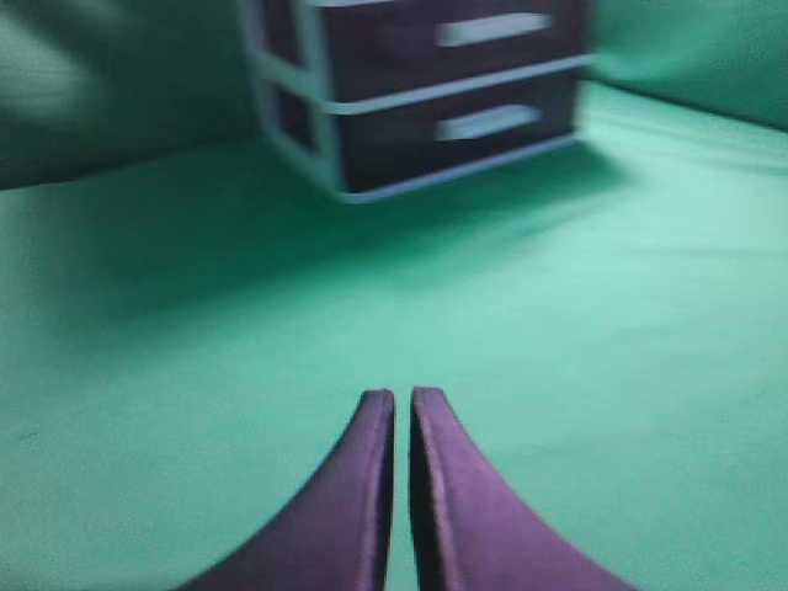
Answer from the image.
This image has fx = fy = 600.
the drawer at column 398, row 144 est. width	0.076 m
